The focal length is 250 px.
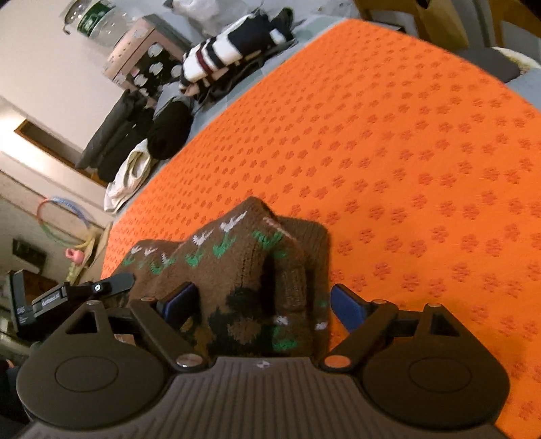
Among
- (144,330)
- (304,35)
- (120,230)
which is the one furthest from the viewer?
(120,230)

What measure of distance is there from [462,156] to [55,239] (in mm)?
3927

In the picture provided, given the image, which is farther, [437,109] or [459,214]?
[437,109]

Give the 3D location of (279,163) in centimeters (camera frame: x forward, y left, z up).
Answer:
(26.1, -1.6, 6.9)

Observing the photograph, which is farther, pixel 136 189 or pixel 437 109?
pixel 136 189

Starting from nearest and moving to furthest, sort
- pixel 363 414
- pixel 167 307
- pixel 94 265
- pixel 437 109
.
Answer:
1. pixel 363 414
2. pixel 167 307
3. pixel 437 109
4. pixel 94 265

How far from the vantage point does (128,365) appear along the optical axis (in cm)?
4.7

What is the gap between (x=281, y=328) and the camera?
0.343 feet

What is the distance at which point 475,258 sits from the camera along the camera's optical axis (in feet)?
0.362

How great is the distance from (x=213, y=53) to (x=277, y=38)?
137 millimetres

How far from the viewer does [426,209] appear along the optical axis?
0.144 metres

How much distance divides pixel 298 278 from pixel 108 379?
0.287 ft

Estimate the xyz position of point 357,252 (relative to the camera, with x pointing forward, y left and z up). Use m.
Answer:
(0.167, -0.064, -0.017)

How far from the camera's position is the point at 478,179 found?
0.122m

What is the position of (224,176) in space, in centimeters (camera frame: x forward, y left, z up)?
(32.7, 5.4, 6.8)

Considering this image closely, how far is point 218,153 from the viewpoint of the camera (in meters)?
0.370

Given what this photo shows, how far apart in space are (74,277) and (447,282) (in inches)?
152.28

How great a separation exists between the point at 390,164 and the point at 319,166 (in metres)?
0.068

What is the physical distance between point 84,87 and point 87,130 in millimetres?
259

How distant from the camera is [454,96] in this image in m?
0.151

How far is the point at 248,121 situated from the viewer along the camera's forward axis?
0.355 m

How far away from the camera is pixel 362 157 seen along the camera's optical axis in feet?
0.642

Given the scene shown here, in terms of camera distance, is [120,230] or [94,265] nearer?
[120,230]
